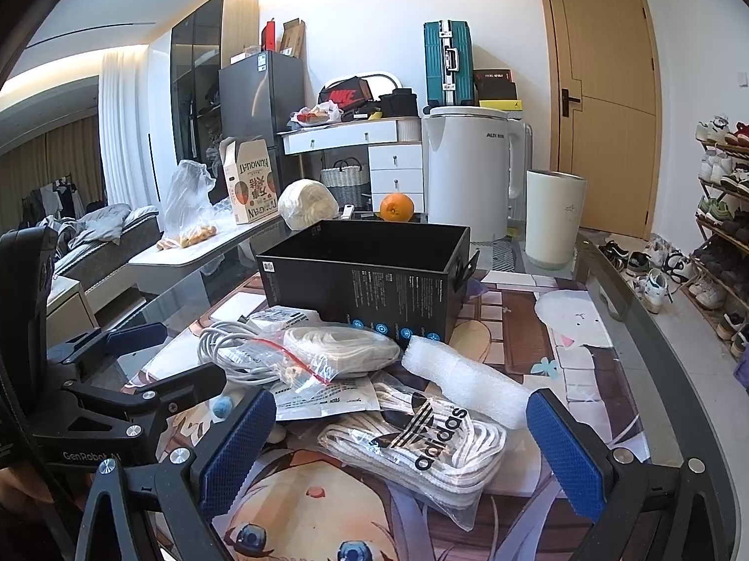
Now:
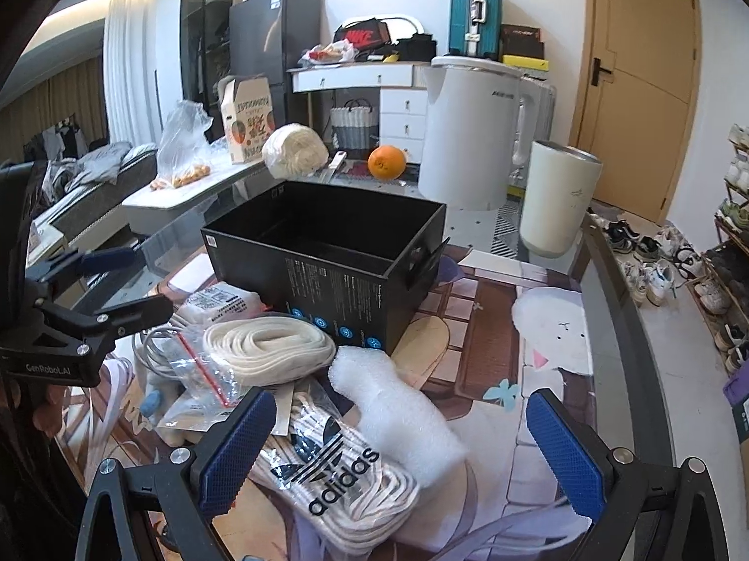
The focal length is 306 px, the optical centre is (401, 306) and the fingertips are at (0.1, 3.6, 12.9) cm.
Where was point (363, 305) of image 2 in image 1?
[425, 302]
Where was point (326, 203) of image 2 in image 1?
[363, 238]
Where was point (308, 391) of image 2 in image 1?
[384, 382]
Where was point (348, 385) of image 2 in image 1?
[425, 364]
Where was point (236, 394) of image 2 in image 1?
[333, 372]
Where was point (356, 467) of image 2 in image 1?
[449, 424]
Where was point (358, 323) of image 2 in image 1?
[420, 320]
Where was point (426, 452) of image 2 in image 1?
[507, 399]
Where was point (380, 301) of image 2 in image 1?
[441, 295]
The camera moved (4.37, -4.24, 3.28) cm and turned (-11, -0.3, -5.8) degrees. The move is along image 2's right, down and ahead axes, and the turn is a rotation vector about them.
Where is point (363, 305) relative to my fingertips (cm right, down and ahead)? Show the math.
Same point in image 1: (425, 302)
Lens distortion: small
Corrected for the turn = (425, 302) rotated by (11, 0.3, 5.8) degrees = (430, 245)
Shift in x = 430 - 363 = 67 px
Pixels from centre = 430 - 401 = 29 px
Depth = (focal length * move right - pixels from centre * move ahead) / shift = (306 * 4.37 - 29 * 3.28) / 67 = (1337.22 - 95.12) / 67 = 1242.1 / 67 = 18.5 cm
Right of the camera = (x - centre x) * depth / focal length = (363 - 401) * 18.5 / 306 = -2.3 cm
Down from the camera = (y - centre y) * depth / focal length = (305 - 306) * 18.5 / 306 = -0.1 cm
From the fingertips = (right, down, depth) - fingertips = (-2.3, -0.1, 18.5) - (0.1, 3.6, 12.9) = (-2.4, -3.7, 5.6) cm
If I closed now, would that point be between the fingertips? no
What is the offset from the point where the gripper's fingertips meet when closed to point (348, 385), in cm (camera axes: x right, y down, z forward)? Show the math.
Same point in image 1: (425, 364)
Lens distortion: small
Corrected for the turn = (425, 364) rotated by (11, 0.3, 5.8) degrees = (423, 307)
Shift in y = 307 - 385 = -78 px
Pixels from centre = 307 - 306 = 1 px
Depth = (focal length * move down - pixels from centre * move ahead) / shift = (306 * (-4.24) - 1 * 3.28) / (-78) = (-1297.44 - 3.28) / (-78) = -1300.72 / (-78) = 16.7 cm
Right of the camera = (x - centre x) * depth / focal length = (348 - 401) * 16.7 / 306 = -2.9 cm
Down from the camera = (y - centre y) * depth / focal length = (385 - 306) * 16.7 / 306 = 4.3 cm
From the fingertips = (right, down, depth) - fingertips = (-2.9, 4.3, 16.7) - (0.1, 3.6, 12.9) = (-3.0, 0.7, 3.8) cm
If I closed now, would that point be between the fingertips? no
